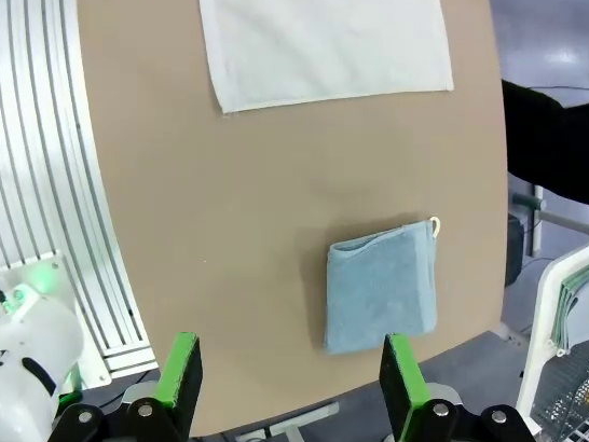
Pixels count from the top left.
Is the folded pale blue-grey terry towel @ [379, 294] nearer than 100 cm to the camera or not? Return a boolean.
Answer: True
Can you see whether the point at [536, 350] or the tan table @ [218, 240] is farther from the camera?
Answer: The point at [536, 350].
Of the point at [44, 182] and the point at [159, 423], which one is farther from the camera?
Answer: The point at [44, 182].
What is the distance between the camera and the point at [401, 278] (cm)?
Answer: 54.0 cm.
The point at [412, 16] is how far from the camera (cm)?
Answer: 47.9 cm.
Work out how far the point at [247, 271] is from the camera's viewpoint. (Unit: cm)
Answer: 48.6 cm.
